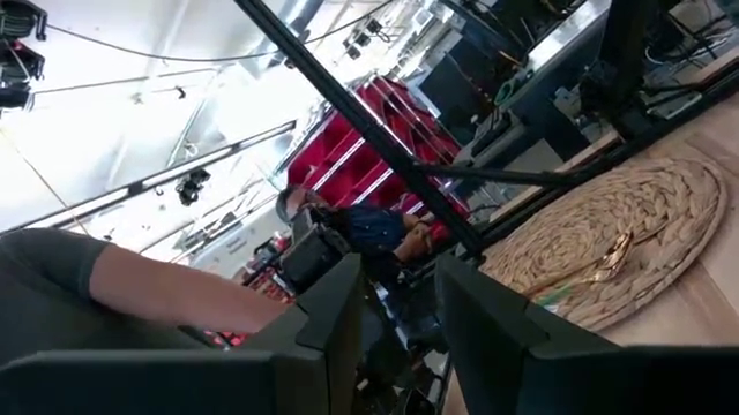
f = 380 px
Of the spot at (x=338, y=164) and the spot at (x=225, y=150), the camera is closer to the spot at (x=338, y=164).
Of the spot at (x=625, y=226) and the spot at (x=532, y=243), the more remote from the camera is the spot at (x=532, y=243).
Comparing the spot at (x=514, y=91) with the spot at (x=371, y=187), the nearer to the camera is the spot at (x=514, y=91).
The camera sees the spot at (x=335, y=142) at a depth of 10 feet.
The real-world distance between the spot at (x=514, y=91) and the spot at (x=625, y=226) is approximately 2 feet.
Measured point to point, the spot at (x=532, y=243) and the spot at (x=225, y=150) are 12 feet apart.
